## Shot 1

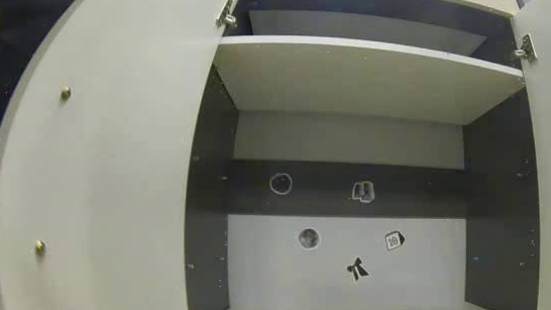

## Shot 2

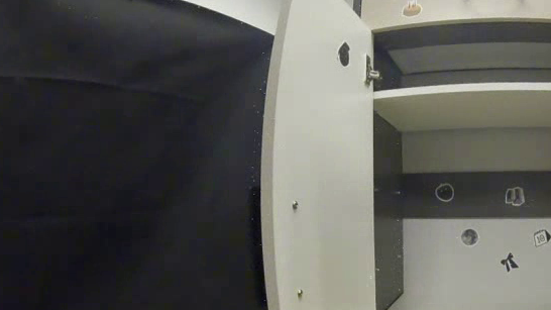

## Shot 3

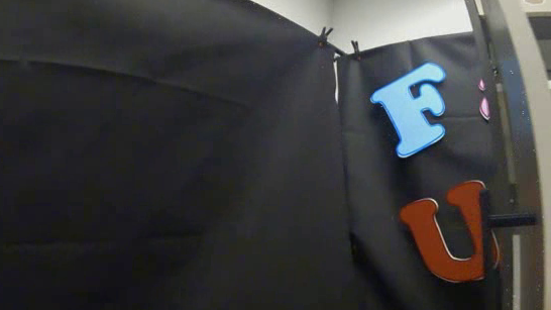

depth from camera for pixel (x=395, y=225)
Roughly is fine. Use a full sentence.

From the look of it, pixel (x=395, y=225) is 109cm from the camera.

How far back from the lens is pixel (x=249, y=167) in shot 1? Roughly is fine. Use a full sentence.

Along the camera's viewing axis, pixel (x=249, y=167) in shot 1 is 64cm out.

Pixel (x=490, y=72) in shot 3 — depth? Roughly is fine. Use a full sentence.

Pixel (x=490, y=72) in shot 3 lies at roughly 39cm from the camera.

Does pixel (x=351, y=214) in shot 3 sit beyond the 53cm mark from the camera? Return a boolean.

true

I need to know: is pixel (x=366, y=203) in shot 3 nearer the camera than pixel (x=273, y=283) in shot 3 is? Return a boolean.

false

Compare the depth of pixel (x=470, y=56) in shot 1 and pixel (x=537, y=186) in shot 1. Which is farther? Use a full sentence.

Of pixel (x=470, y=56) in shot 1 and pixel (x=537, y=186) in shot 1, the one farther from the camera is pixel (x=470, y=56) in shot 1.

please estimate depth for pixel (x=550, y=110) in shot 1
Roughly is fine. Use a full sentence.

Looking through the camera, pixel (x=550, y=110) in shot 1 is about 33cm away.

